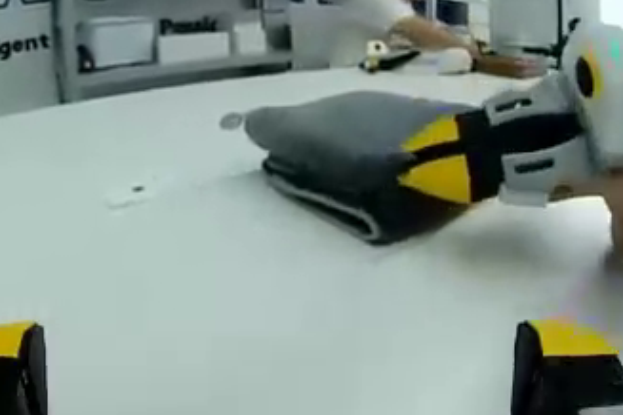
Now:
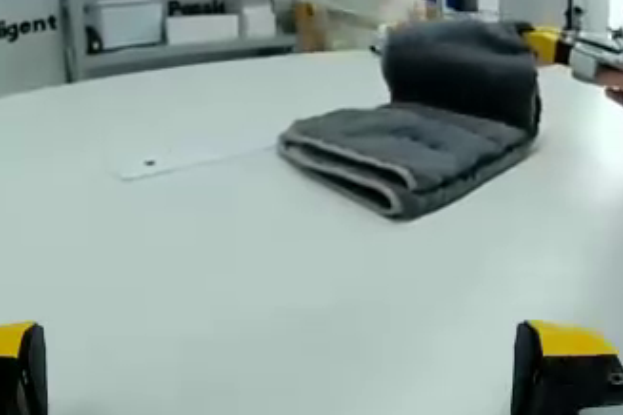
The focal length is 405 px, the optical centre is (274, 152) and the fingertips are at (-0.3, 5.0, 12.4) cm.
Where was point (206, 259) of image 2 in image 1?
[192, 287]
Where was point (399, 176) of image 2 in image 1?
[379, 202]
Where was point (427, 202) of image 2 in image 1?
[407, 228]
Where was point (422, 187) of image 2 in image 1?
[402, 213]
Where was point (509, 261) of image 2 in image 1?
[490, 288]
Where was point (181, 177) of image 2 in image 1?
[169, 203]
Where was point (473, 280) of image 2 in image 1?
[454, 307]
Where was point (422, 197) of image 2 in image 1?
[402, 223]
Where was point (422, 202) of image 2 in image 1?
[402, 228]
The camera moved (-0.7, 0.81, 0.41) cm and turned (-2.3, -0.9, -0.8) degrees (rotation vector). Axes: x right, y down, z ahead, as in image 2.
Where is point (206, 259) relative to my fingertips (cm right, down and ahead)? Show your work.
Same point in image 1: (192, 287)
Lens distortion: too large to triangulate
Estimated depth: about 21.4 cm
Right of the camera: about -3.7 cm
Down from the camera: about 5.9 cm
From the fingertips = (right, down, depth) - fingertips = (-3.7, 5.9, 21.4) - (-0.3, 5.0, 12.4) = (-3.4, 0.9, 9.0) cm
If I closed now, would that point be between the fingertips? no
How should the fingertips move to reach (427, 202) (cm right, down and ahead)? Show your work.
Same point in image 1: (407, 228)
Lens distortion: too large to triangulate
Estimated depth: about 25.3 cm
Right of the camera: about 10.1 cm
Down from the camera: about 3.4 cm
From the fingertips = (right, down, depth) - fingertips = (10.1, 3.4, 25.3) - (-0.3, 5.0, 12.4) = (10.4, -1.6, 12.9) cm
If I closed now, would that point be between the fingertips? no
